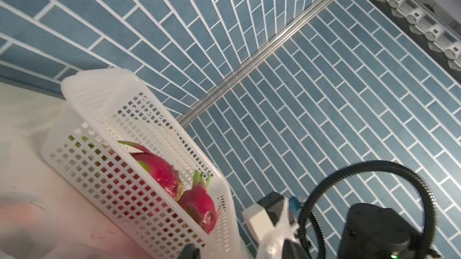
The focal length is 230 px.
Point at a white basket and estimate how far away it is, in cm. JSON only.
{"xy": [111, 110], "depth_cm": 48.1}
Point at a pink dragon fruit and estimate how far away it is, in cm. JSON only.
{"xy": [196, 201], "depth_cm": 39.9}
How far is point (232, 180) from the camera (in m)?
0.813
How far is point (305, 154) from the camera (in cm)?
77.3
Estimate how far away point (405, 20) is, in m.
0.770
